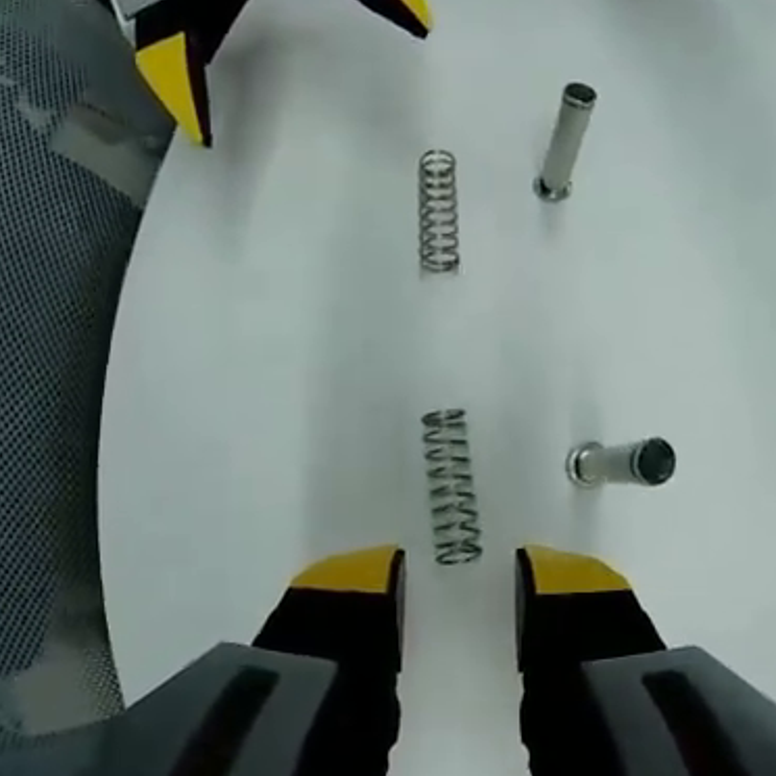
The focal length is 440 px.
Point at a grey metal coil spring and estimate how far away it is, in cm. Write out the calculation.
Location: (453, 501)
Opposite edges: (444, 409), (459, 561)
Apparent size = √((459 - 444)² + (561 - 409)²) = 153 px
Real size ≈ 5.3 cm
Depth = focal length × real size / apparent size = 440 × 5.3 / 153 = 15.2 cm
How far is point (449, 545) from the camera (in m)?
0.14
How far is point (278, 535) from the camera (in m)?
0.14
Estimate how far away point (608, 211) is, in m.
0.17
